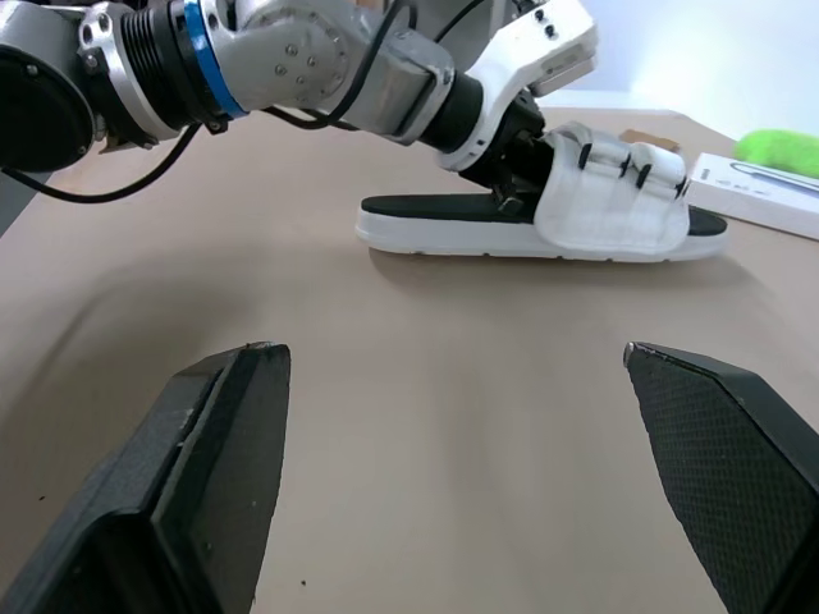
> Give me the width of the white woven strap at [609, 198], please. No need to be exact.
7 centimetres.
